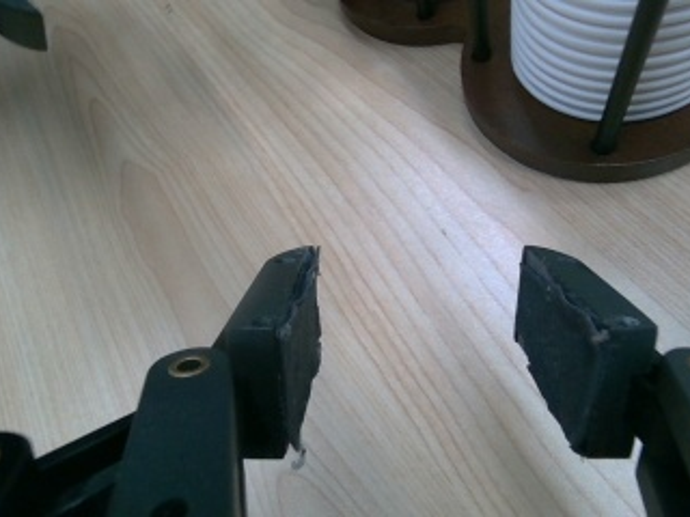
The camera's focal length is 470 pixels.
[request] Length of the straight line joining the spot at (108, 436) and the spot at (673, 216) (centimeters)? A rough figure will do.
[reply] That's roughly 17 centimeters.
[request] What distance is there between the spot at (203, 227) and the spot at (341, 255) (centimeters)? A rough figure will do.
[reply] Close to 7 centimeters.
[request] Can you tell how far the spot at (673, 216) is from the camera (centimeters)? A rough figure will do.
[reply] The camera is 15 centimeters from the spot at (673, 216).
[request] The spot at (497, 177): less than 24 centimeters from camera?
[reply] yes
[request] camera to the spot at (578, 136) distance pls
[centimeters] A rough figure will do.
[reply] 16 centimeters from the camera.
